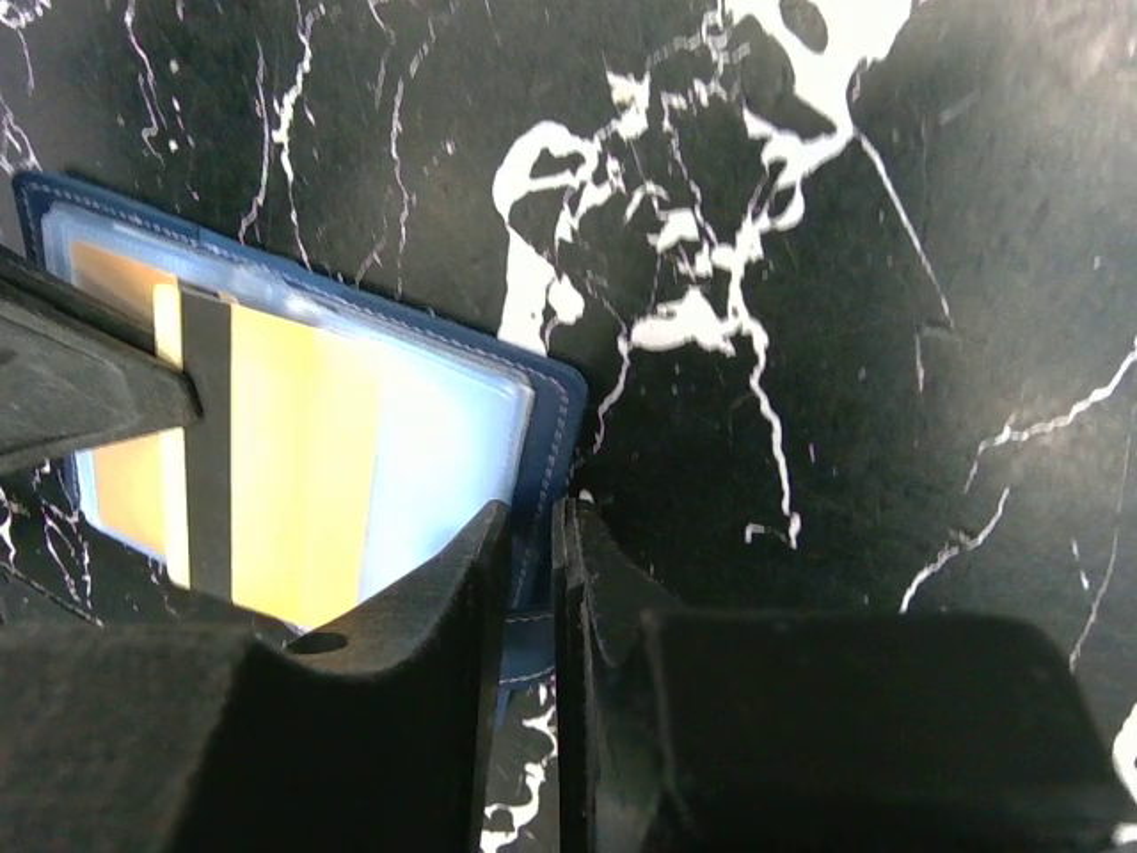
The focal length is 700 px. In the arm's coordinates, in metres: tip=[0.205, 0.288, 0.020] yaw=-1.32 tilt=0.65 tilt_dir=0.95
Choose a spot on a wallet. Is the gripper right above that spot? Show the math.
Wallet: pixel (368, 418)
Spot straight below the gripper: (533, 510)
Offset right in the picture ≈ -0.038 m
Offset up in the picture ≈ 0.017 m
Picture right, in the arm's axes = (cos(yaw), sin(yaw)) = (cos(-1.32), sin(-1.32)) = (0.248, -0.969)
Picture up, in the arm's axes = (-sin(yaw), cos(yaw)) = (0.969, 0.248)
Move = offset right · picture right + offset up · picture up = -0.038 · (0.248, -0.969) + 0.017 · (0.969, 0.248) = (0.007, 0.041) m
Target = tip + move = (0.205, 0.288) + (0.007, 0.041) = (0.212, 0.329) m
Distance to move = √(0.007² + 0.041²) = 0.042 m
Lined up (within 0.02 m)? 0.042 ≥ 0.02, so no
